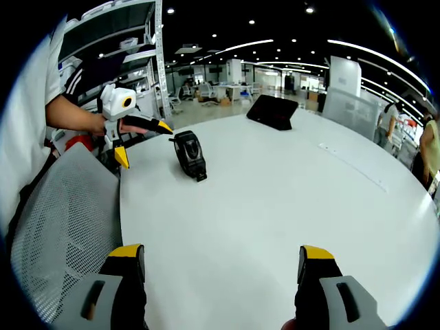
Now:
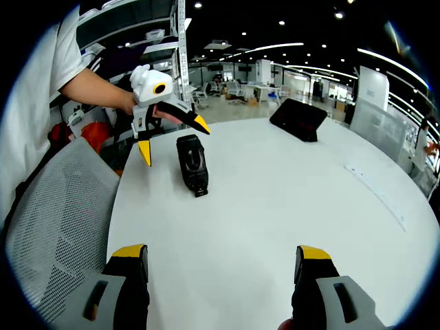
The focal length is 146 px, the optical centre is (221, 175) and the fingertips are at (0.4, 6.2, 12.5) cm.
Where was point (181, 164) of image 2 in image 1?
[180, 157]
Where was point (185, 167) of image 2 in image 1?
[186, 156]
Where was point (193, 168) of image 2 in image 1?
[192, 157]
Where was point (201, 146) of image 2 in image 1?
[197, 139]
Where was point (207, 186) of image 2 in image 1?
[205, 171]
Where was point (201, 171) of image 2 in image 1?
[199, 159]
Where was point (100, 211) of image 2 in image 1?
[105, 212]
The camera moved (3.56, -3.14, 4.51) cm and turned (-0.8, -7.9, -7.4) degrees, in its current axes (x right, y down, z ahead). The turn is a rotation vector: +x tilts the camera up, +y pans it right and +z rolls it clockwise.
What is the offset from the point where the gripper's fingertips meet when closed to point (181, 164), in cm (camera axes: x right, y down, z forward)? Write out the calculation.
Same point in image 1: (180, 157)
Lens distortion: small
With the camera's turn undone = (180, 157) rotated by (0.8, 7.9, 7.4) degrees = (204, 152)
Parallax in x = 204 - 181 = 23 px
Pixels from centre = 204 - 221 = -17 px
Depth = (focal length * move right - pixels from centre * move ahead) / parallax = (146 * 3.56 - (-17) * 4.51) / 23 = (519.76 - (-76.67)) / 23 = 596.43 / 23 = 25.9 cm
Right of the camera ≈ -7.4 cm
Down from the camera ≈ -1.9 cm
Offset = (right, down, depth) - fingertips = (-7.4, -1.9, 25.9) - (0.4, 6.2, 12.5) = (-7.8, -8.1, 13.4) cm
Is that point where the fingertips would close? no
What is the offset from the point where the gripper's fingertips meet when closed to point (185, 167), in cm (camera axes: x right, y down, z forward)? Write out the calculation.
Same point in image 1: (186, 156)
Lens distortion: small
With the camera's turn undone = (186, 156) rotated by (0.8, 7.9, 7.4) degrees = (209, 151)
Parallax in x = 209 - 185 = 24 px
Pixels from centre = 209 - 221 = -12 px
Depth = (focal length * move right - pixels from centre * move ahead) / parallax = (146 * 3.56 - (-12) * 4.51) / 24 = (519.76 - (-54.12)) / 24 = 573.88 / 24 = 23.9 cm
Right of the camera = (x - centre x) * depth / focal length = (185 - 221) * 23.9 / 146 = -5.9 cm
Down from the camera = (y - centre y) * depth / focal length = (167 - 175) * 23.9 / 146 = -1.3 cm
Offset = (right, down, depth) - fingertips = (-5.9, -1.3, 23.9) - (0.4, 6.2, 12.5) = (-6.3, -7.5, 11.4) cm
Is that point where the fingertips would close? no
